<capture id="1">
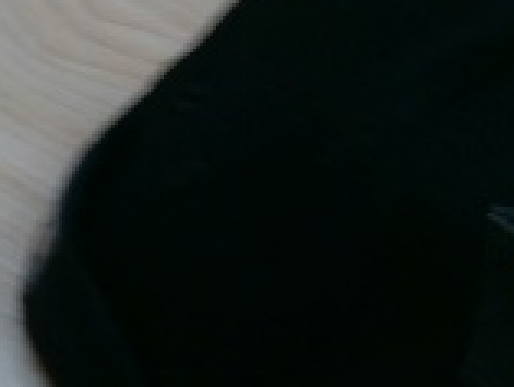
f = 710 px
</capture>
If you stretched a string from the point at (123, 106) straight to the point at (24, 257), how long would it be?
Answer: approx. 0.062 m
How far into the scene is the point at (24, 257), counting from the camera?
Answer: approx. 0.178 m
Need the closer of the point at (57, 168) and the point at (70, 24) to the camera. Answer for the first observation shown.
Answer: the point at (57, 168)
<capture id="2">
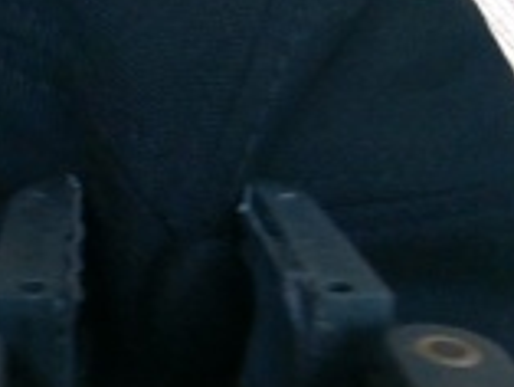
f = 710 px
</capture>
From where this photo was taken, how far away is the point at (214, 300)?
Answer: approx. 0.102 m
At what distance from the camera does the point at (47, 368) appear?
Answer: approx. 0.073 m
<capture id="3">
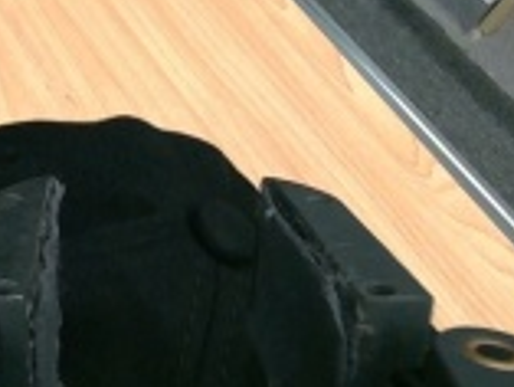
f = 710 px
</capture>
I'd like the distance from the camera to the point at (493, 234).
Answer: approx. 0.527 m
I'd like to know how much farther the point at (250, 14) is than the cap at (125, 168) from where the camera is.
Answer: approx. 0.386 m
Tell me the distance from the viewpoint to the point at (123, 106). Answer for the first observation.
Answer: approx. 0.218 m
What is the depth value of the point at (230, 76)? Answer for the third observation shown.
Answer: approx. 0.521 m
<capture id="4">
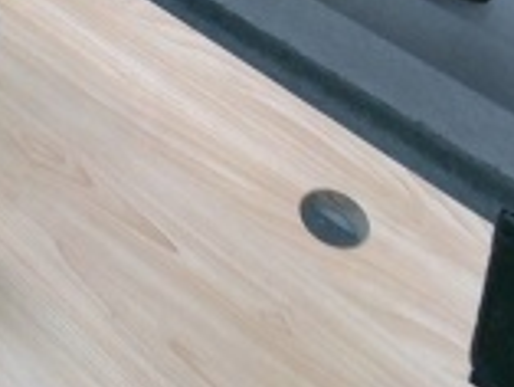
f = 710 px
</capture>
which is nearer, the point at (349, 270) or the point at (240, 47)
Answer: the point at (349, 270)
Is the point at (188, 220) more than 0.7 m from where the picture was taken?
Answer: no
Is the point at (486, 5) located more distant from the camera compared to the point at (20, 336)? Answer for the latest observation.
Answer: yes
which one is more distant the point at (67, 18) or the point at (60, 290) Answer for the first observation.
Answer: the point at (67, 18)
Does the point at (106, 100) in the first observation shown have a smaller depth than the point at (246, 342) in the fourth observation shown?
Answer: yes
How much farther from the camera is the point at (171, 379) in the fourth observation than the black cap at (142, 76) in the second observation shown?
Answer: 0.286 m
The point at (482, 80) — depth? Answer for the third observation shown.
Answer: approx. 1.501 m
